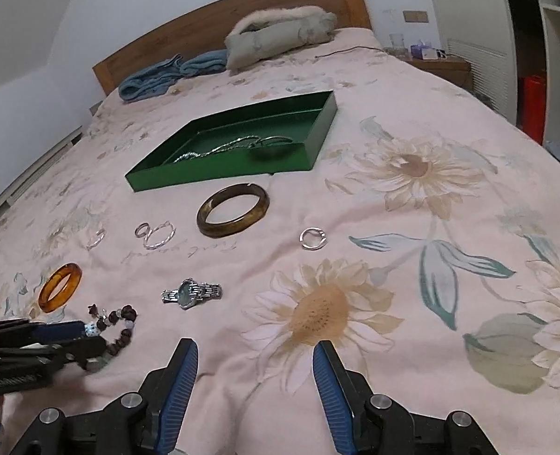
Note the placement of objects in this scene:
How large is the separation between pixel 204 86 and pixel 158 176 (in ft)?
3.512

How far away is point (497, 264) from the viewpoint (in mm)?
151

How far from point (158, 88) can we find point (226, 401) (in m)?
1.658

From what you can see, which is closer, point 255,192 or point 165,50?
point 255,192

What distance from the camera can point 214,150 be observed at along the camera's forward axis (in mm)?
432

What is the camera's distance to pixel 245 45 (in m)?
1.141

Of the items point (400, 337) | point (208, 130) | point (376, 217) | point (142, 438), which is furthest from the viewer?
point (208, 130)

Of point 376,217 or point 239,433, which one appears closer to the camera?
point 239,433

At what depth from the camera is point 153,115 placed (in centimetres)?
108.1

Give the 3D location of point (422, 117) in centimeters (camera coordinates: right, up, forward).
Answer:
(20.2, 16.1, 35.2)

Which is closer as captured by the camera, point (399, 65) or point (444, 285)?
point (444, 285)

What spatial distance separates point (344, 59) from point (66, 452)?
1180 mm

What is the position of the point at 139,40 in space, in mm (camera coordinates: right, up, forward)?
(-897, 1335, 1487)

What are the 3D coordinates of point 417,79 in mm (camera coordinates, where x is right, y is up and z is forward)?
(325, 357, 553)

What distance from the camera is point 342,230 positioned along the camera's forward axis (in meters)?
0.221

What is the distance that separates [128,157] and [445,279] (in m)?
0.693

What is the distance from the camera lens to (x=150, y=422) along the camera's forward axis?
0.186 feet

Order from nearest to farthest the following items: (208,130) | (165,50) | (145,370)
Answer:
(145,370), (208,130), (165,50)

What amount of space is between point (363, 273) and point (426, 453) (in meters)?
0.133

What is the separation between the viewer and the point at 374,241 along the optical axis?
0.659 ft

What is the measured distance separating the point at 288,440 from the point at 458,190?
0.233 m

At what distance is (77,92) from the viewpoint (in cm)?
172.5

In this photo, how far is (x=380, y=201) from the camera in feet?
0.764
